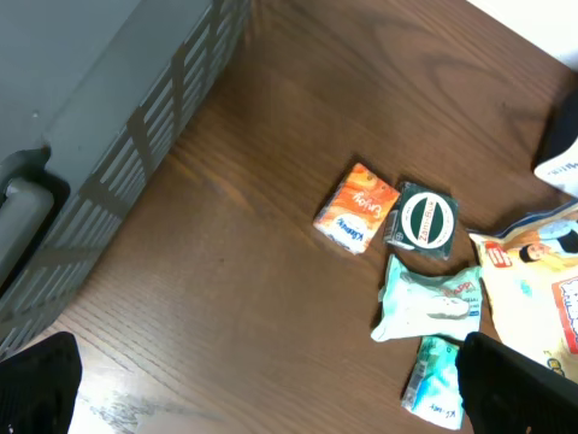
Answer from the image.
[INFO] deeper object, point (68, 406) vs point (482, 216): point (482, 216)
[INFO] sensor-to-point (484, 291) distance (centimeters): 42.2
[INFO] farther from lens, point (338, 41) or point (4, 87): point (338, 41)
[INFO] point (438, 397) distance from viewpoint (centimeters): 36.7
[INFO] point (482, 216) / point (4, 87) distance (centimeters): 49.0
